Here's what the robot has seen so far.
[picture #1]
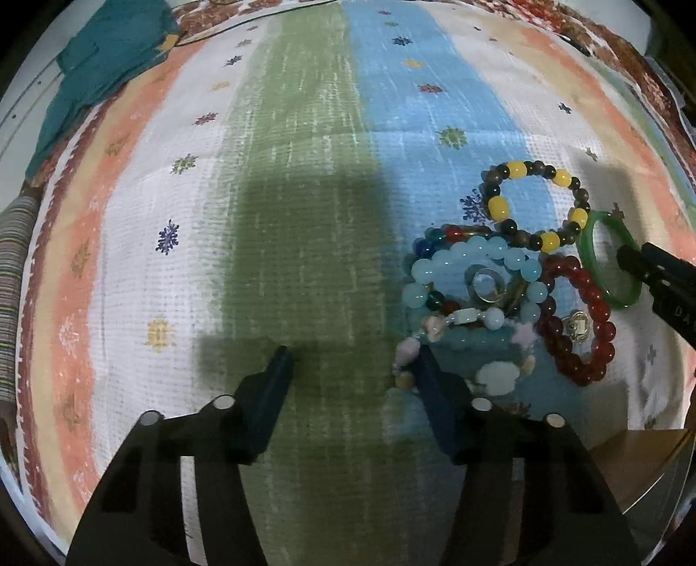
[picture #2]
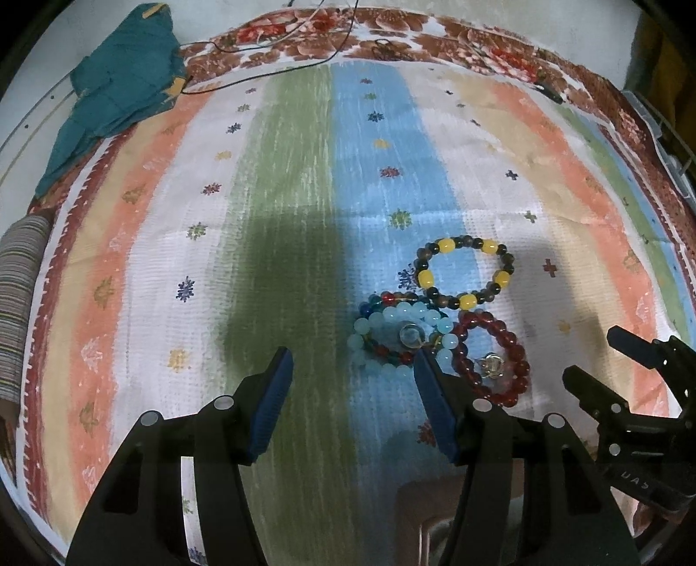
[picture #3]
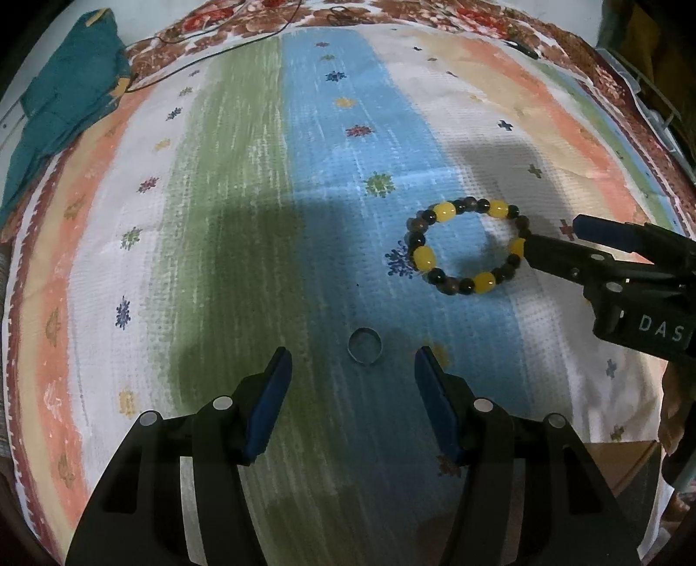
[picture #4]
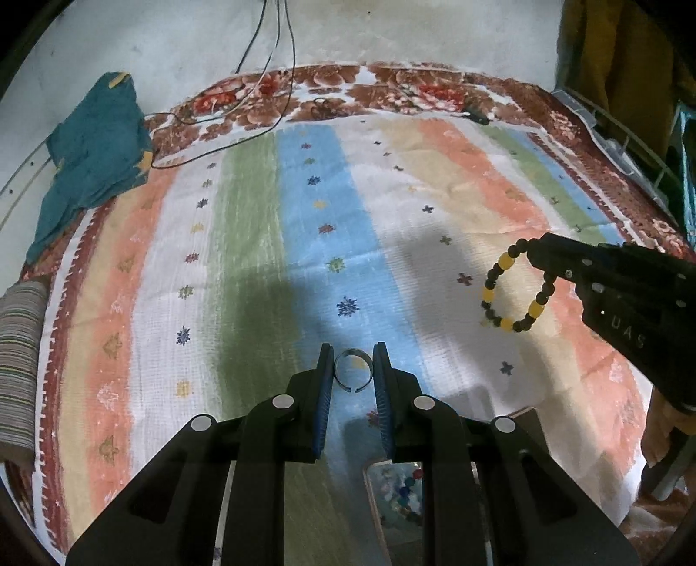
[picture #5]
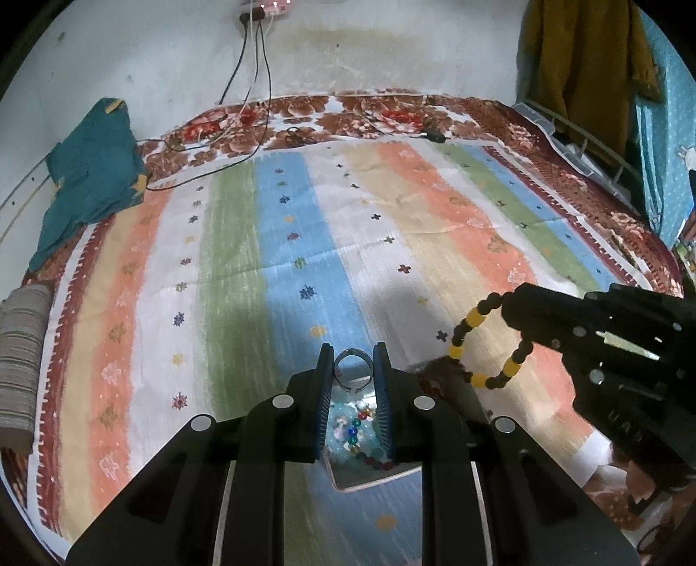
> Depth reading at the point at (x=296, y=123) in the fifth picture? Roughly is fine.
Depth: 71 centimeters.
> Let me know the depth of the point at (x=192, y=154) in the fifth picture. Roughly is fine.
That's 62 centimeters.
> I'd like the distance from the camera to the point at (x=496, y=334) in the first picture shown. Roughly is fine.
Depth: 12 centimeters.
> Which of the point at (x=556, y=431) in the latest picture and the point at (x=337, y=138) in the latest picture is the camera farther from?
My answer is the point at (x=337, y=138) in the latest picture.
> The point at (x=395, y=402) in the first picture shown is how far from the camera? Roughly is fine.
11 centimeters from the camera.
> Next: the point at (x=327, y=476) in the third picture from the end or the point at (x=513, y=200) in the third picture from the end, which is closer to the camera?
The point at (x=327, y=476) in the third picture from the end, by the look of it.
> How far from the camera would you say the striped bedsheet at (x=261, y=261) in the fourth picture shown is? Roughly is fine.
Approximately 31 centimeters.
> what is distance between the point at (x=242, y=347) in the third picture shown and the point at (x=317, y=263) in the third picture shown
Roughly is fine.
Looks like 6 centimeters.
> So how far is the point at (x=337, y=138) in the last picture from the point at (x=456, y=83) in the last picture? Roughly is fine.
approx 69 centimeters
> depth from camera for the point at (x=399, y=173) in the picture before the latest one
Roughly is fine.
Its depth is about 41 centimeters.
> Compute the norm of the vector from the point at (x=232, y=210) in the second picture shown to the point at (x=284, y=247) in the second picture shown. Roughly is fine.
roughly 7 centimeters
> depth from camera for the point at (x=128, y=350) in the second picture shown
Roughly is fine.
The point at (x=128, y=350) in the second picture shown sits about 17 centimeters away.
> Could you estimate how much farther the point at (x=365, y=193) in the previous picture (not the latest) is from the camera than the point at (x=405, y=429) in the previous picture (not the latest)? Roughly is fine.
It's 31 centimeters deeper.
